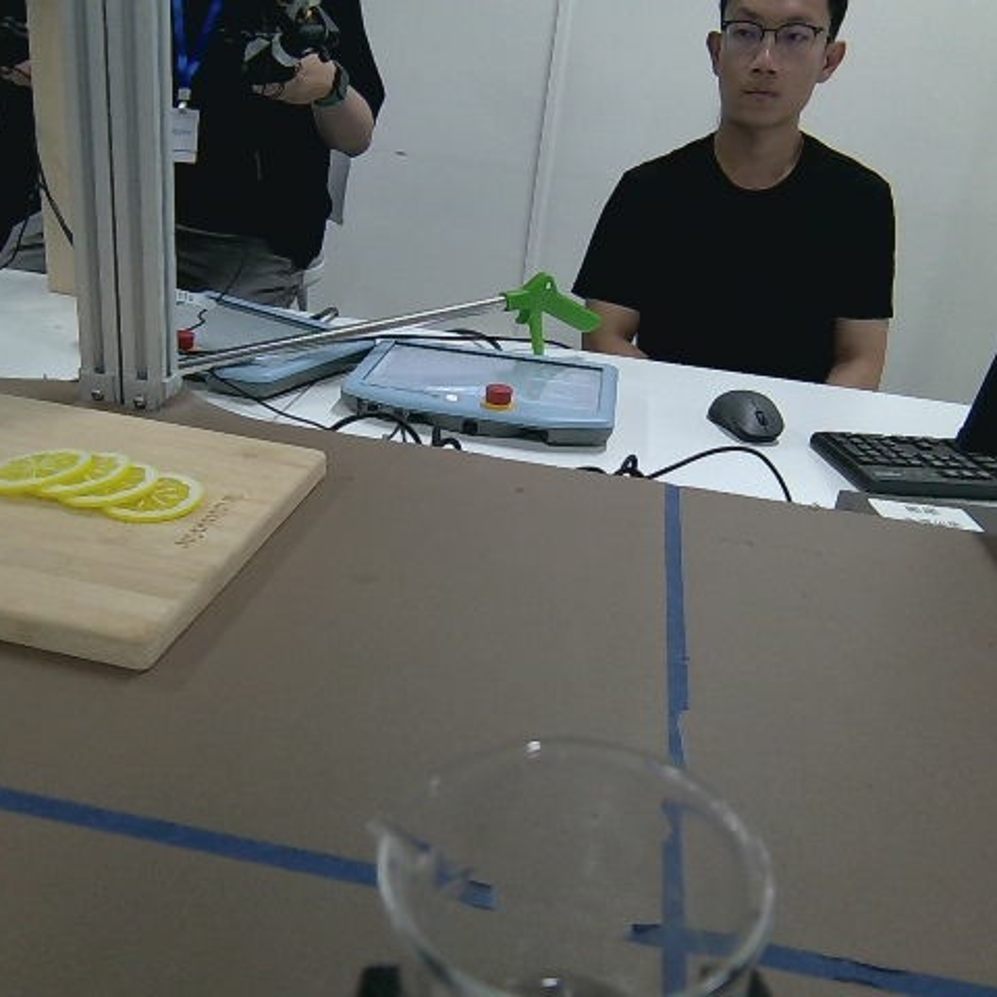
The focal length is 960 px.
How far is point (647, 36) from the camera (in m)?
2.298
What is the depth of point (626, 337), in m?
1.599
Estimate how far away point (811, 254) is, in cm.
151.4
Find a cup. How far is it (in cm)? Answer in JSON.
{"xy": [563, 867], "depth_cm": 15.8}
